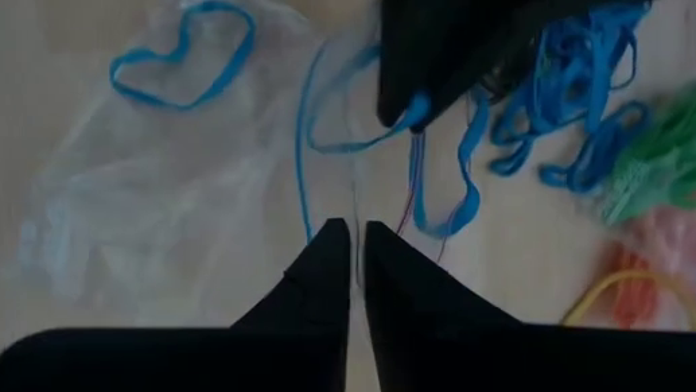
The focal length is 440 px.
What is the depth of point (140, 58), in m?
0.195
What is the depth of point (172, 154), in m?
0.202
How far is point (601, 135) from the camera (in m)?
0.278
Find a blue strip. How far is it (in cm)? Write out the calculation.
Position in the image: (140, 55)
Edges: (133, 100), (252, 18)
Size in pixels = √((252 - 133)² + (100 - 18)²) = 145 px
Actual size ≈ 6.7 cm
Distance from the camera = focal length · actual size / size in pixels = 440 · 6.7 / 145 = 20.3 cm
